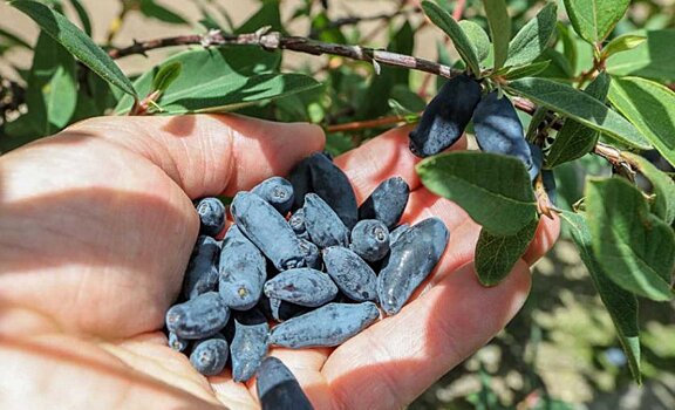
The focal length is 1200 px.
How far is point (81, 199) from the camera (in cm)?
27.3
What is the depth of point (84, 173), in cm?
27.5
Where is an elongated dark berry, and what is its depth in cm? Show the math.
Location: (325, 326)
Opposite edges: (270, 340), (379, 312)
Apparent size = √((379 − 270)² + (340 − 312)²) = 113 px
Real size ≈ 2.8 cm
Distance from the camera = focal length × real size / apparent size = 1200 × 2.8 / 113 = 29.7 cm
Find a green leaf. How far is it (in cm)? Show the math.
Location: (220, 80)
Opposite edges: (120, 101), (314, 80)
Apparent size = √((314 − 120)² + (101 − 80)²) = 195 px
Real size ≈ 4.9 cm
Distance from the camera = focal length × real size / apparent size = 1200 × 4.9 / 195 = 30.2 cm
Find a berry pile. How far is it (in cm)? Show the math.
Location: (298, 268)
Opposite edges: (166, 327), (438, 219)
Apparent size = √((438 − 166)² + (327 − 219)²) = 293 px
Real size ≈ 7.3 cm
Distance from the camera = focal length × real size / apparent size = 1200 × 7.3 / 293 = 29.9 cm
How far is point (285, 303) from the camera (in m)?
0.30
